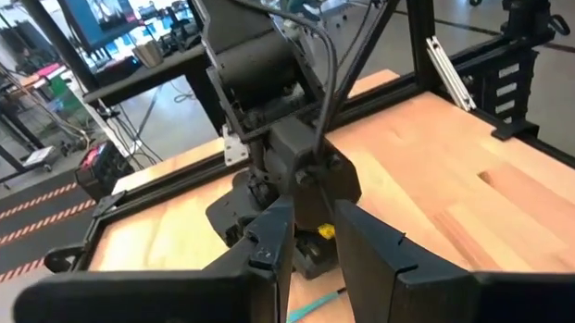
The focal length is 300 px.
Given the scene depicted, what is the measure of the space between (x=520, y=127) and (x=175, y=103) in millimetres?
3695

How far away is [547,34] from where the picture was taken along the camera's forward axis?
0.60 m

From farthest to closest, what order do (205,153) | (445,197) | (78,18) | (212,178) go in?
(78,18) > (205,153) > (212,178) > (445,197)

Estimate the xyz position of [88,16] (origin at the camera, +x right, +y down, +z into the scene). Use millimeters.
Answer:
(-614, -448, 927)

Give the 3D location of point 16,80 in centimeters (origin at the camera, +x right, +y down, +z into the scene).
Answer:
(-289.1, -85.8, 321.5)

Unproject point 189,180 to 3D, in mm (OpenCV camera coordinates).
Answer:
(-199, 39, 611)

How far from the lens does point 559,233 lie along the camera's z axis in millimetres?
307

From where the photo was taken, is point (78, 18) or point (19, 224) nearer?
point (78, 18)

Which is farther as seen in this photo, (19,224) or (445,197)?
(19,224)

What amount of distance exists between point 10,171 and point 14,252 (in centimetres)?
176.5

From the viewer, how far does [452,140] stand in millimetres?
474

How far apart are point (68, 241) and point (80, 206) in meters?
0.40

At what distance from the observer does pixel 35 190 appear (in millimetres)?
2945

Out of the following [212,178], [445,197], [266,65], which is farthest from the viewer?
[212,178]

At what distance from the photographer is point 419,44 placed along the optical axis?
551 millimetres

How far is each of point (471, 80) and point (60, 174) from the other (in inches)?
143.77

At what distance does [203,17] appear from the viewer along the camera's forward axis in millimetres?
259

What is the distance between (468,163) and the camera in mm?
424

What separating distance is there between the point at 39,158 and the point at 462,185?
4.18 m

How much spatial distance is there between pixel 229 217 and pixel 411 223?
9.11 inches

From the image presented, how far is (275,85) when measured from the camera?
0.825 feet

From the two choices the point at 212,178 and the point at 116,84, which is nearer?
the point at 212,178

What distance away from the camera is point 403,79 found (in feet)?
2.08
